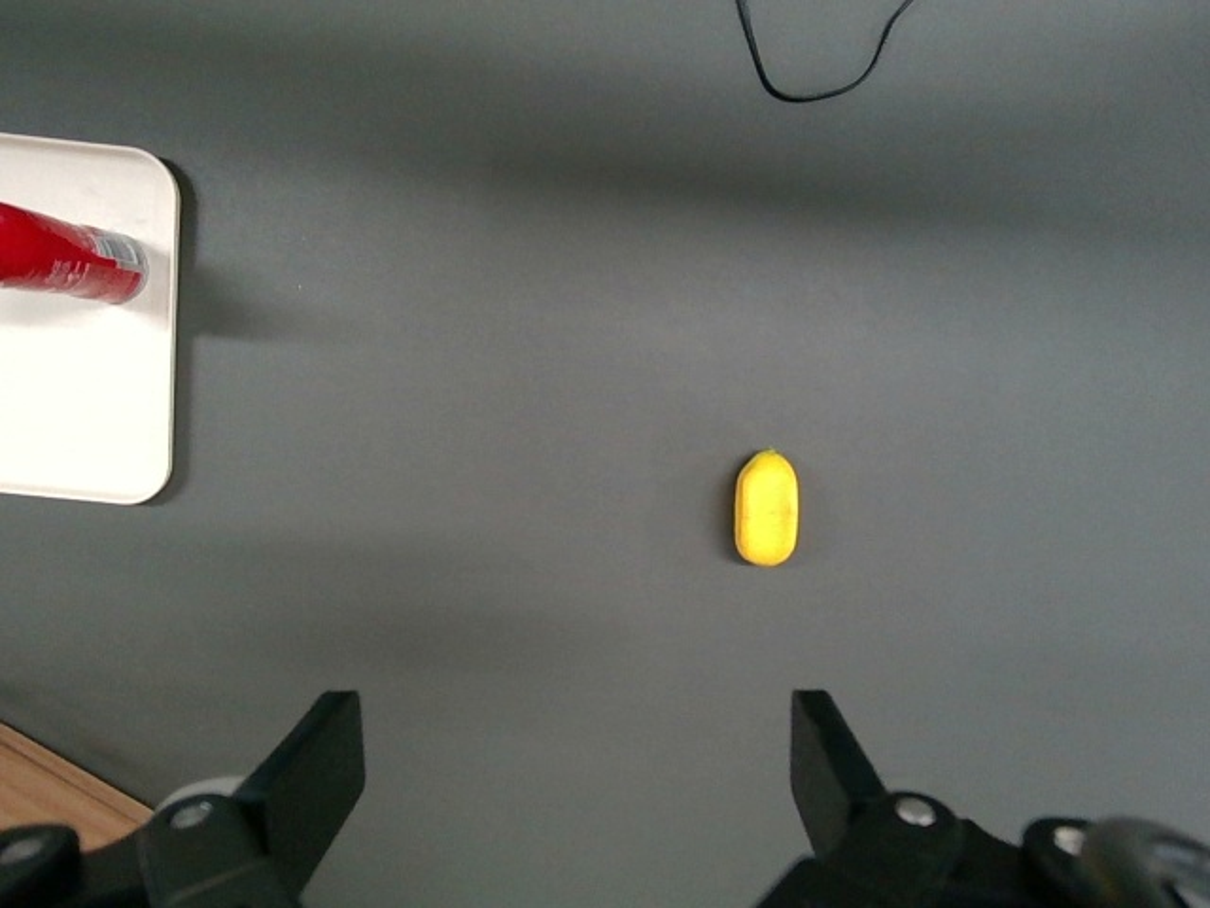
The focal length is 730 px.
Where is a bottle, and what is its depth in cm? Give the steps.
Pixel: (74, 260)
Edge pixels: (65, 292), (76, 225)
Size in the image = √((76 - 65)² + (292 - 225)²) = 68 px
Physical size ≈ 4.5 cm
Depth = focal length × physical size / size in the image = 730 × 4.5 / 68 = 48.3 cm
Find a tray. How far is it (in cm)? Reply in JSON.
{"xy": [114, 407], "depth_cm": 55.8}
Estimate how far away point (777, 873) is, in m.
0.62
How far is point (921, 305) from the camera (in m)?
0.56
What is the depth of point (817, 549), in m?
0.58
